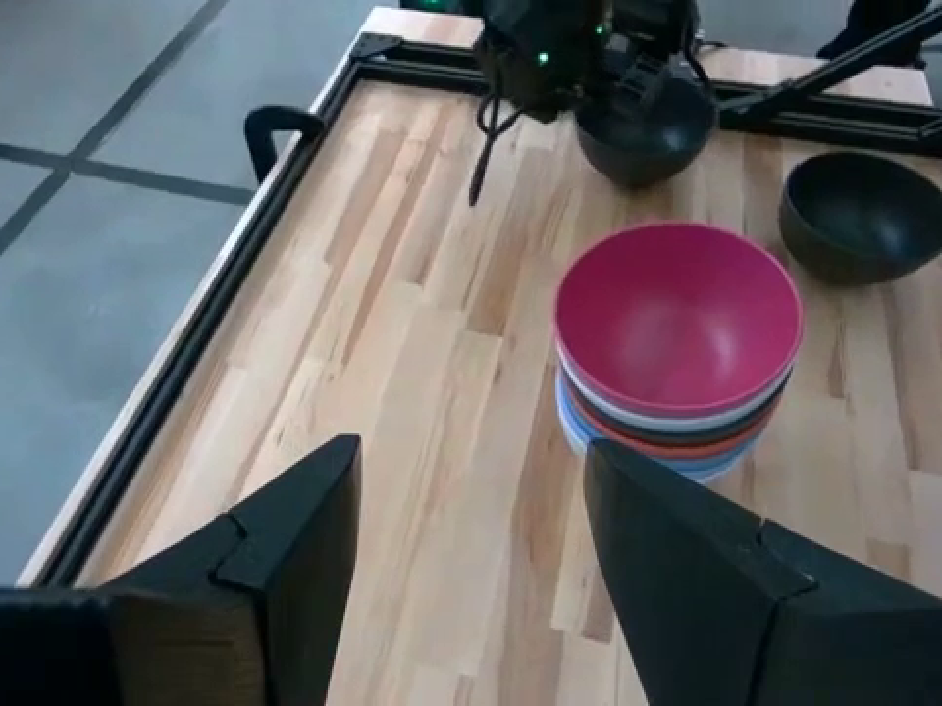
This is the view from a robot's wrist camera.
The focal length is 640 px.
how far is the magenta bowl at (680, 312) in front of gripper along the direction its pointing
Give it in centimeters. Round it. approximately 35cm
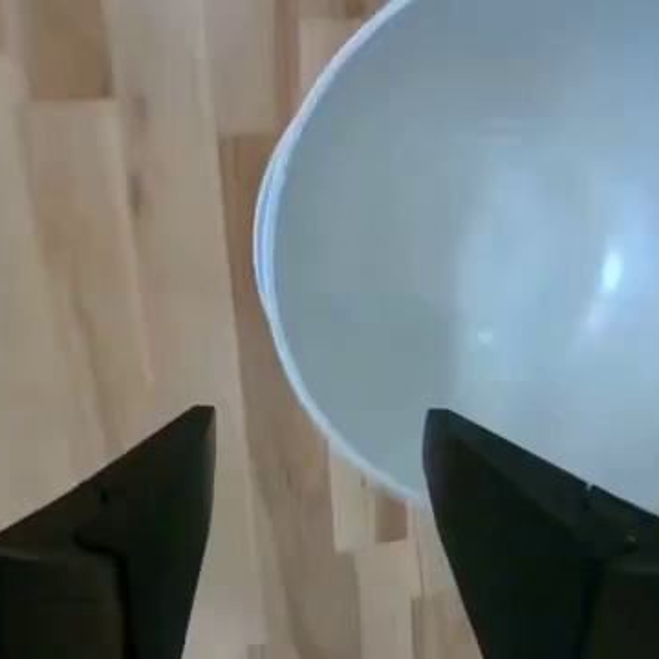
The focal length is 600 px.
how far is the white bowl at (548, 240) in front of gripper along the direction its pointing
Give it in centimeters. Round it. approximately 14cm
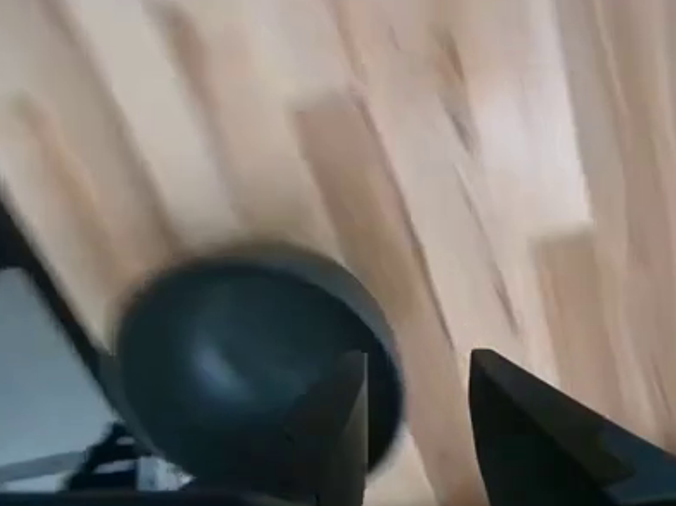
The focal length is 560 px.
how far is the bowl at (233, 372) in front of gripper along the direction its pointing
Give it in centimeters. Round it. approximately 19cm
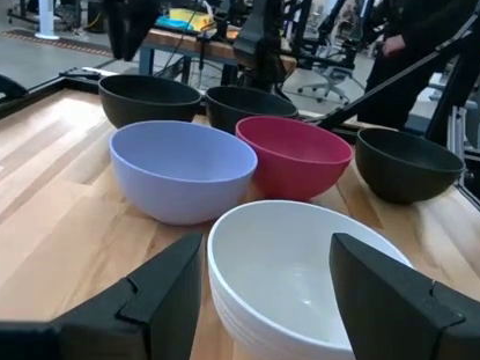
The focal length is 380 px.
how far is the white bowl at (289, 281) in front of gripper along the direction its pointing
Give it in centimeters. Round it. approximately 18cm
